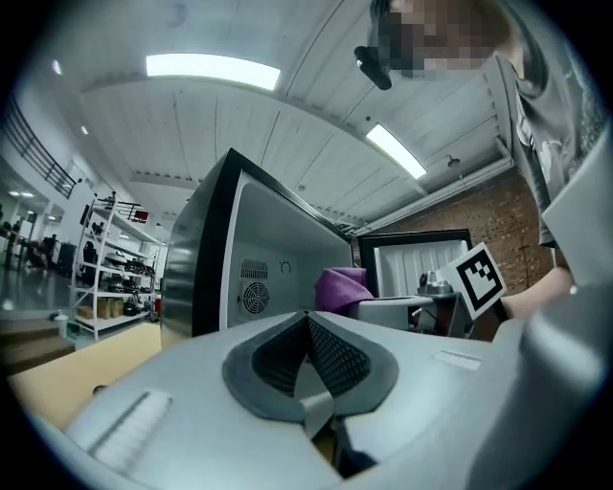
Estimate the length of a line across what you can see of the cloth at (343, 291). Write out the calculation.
Actual size ≈ 7.3 cm
Opposite edges: (315, 291), (369, 291)
Size in pixels = 369 − 315 = 54 px
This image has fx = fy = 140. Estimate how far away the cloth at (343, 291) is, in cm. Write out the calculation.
Distance from the camera = focal length × actual size ÷ size in pixels = 140 × 7.3 ÷ 54 = 18.9 cm
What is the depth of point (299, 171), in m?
2.207
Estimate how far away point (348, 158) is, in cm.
189.5
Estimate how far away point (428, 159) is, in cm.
165.1
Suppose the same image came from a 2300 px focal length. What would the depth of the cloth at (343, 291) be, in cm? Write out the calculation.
Distance from the camera = focal length × actual size ÷ size in pixels = 2300 × 7.3 ÷ 54 = 310.9 cm
